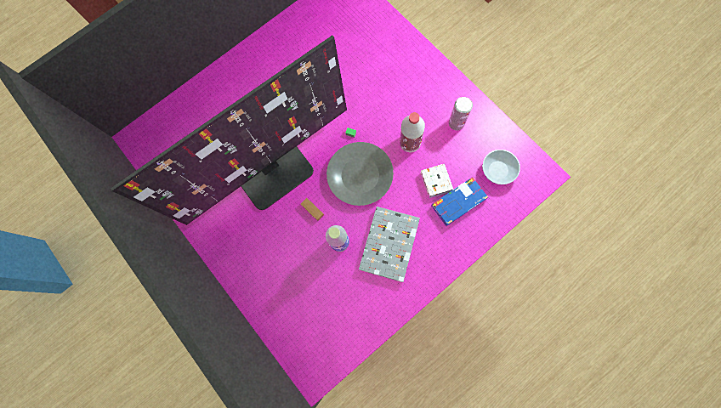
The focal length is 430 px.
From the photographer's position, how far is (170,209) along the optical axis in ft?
3.81

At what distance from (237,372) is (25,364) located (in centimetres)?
197.6

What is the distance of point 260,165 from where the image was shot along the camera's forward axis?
4.227 ft

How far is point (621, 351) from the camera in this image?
2087 mm

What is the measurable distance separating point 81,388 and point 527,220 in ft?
7.92

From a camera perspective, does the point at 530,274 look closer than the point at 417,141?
No

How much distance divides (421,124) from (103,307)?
1974 millimetres

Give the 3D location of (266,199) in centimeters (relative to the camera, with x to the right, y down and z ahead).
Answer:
(-29.6, -1.5, 137.1)

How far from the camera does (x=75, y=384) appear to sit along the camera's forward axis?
2174 millimetres

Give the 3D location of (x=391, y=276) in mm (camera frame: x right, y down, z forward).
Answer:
(91, 214, 1279)

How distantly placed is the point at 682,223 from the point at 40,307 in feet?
11.00

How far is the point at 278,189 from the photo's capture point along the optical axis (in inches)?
54.25

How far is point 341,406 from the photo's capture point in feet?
6.85

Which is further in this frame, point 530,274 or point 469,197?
point 530,274

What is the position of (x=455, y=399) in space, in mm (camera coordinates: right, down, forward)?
(452, 934, 2070)

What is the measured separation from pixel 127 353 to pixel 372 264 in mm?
1621

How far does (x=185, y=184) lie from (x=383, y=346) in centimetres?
139.7

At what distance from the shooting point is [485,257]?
2228mm

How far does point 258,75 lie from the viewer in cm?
149.4

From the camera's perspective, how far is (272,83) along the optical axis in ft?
3.27
